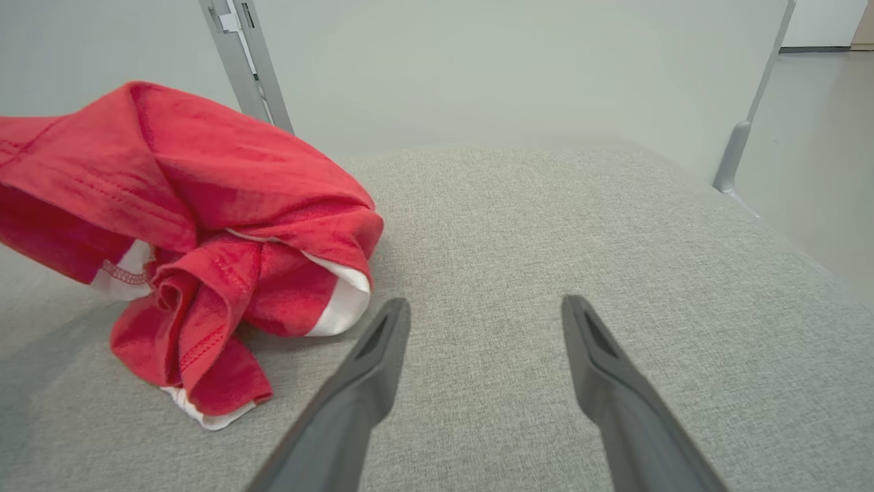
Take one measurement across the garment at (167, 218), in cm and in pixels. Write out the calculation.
Physical span ≈ 12.4 cm
Edge pixels: (100, 291), (259, 120)
Apparent span = sqrt((259 - 100)^2 + (291 - 120)^2) = 233 px
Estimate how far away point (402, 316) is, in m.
0.102
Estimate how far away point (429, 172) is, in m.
0.371
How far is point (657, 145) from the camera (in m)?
0.836
